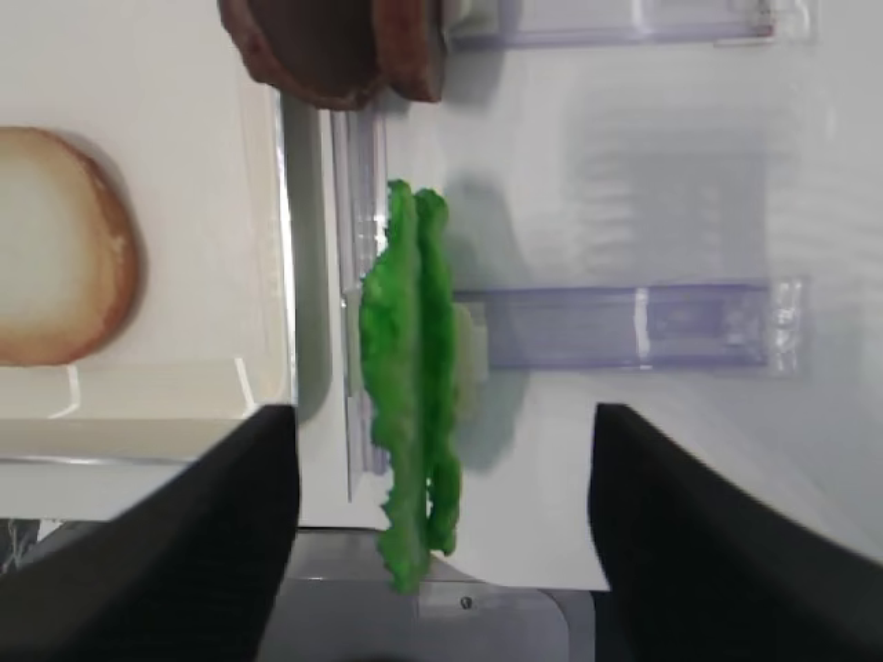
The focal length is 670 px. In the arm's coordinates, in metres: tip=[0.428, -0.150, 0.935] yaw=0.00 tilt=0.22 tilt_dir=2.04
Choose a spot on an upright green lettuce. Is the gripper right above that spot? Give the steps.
Upright green lettuce: at (411, 400)
Where the gripper would land: (464, 364)
Gap right in the image ≈ -0.011 m
Gap up in the image ≈ -0.003 m
Image right, in the arm's axes = (cos(yaw), sin(yaw)) = (cos(0.00), sin(0.00)) = (1.000, 0.000)
Image up, in the arm's axes = (-sin(yaw), cos(yaw)) = (0.000, 1.000)
Move = gap right · image right + gap up · image up = -0.011 · (1.000, 0.000) + (-0.003) · (0.000, 1.000) = (-0.011, -0.003) m
Goal = tip + move = (0.428, -0.150) + (-0.011, -0.003) = (0.417, -0.153) m
Length of the move = √((-0.011)² + (-0.003)²) = 0.011 m
Lined up (within 0.02 m)? 0.011 < 0.02, so yes
